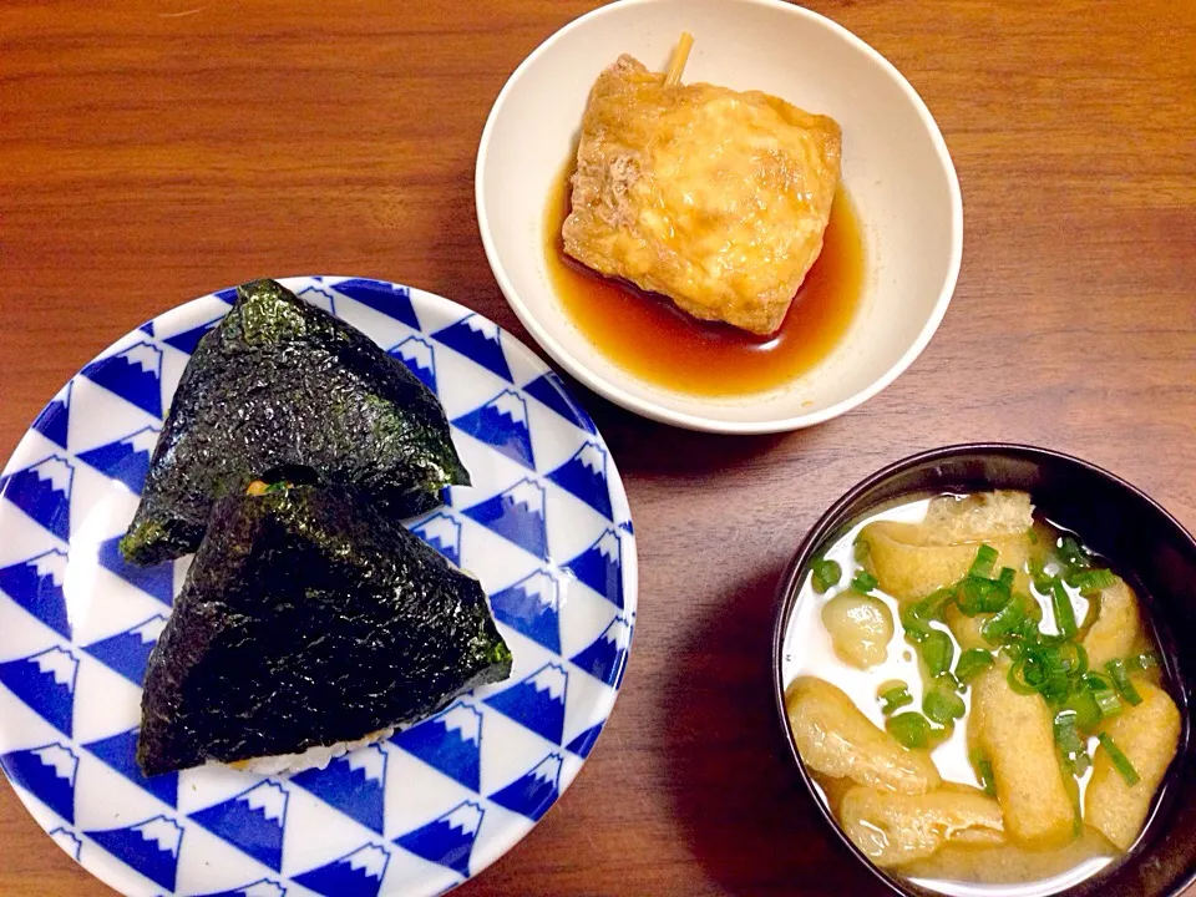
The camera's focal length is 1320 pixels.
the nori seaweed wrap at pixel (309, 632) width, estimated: 9.3 cm
